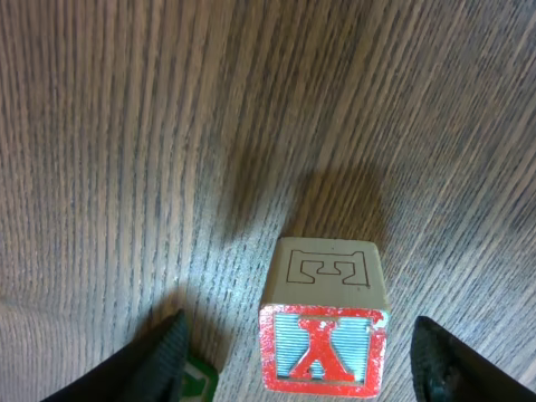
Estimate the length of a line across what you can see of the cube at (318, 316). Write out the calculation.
True size: about 2.9 cm
Edges: (259, 312), (386, 321)
Size in the image = sqrt((386 - 259)^2 + (321 - 312)^2) = 127 px
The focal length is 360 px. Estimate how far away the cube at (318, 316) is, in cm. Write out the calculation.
Distance = focal length * true size / size in the image = 360 * 2.9 / 127 = 8.2 cm
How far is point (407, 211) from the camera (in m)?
0.10
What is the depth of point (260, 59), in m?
0.09
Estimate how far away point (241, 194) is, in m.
0.10
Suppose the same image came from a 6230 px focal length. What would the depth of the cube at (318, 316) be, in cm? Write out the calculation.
Distance = focal length * true size / size in the image = 6230 * 2.9 / 127 = 142.3 cm
